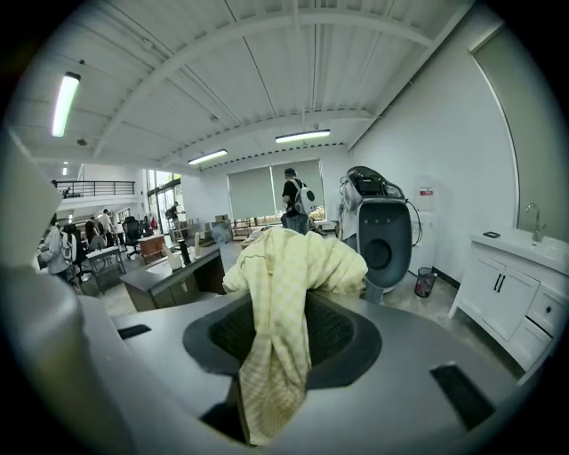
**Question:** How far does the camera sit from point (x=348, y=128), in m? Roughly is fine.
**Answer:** The camera is separated from point (x=348, y=128) by 2.68 meters.

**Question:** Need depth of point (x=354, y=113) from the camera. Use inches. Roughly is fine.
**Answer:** Looking through the camera, point (x=354, y=113) is about 78 inches away.

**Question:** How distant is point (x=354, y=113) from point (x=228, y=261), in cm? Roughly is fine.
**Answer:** The 3D distance between point (x=228, y=261) and point (x=354, y=113) comes to 399 centimeters.

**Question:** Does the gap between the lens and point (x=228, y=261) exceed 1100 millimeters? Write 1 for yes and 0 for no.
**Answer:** 1

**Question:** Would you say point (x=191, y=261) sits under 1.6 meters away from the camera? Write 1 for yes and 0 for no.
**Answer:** 1

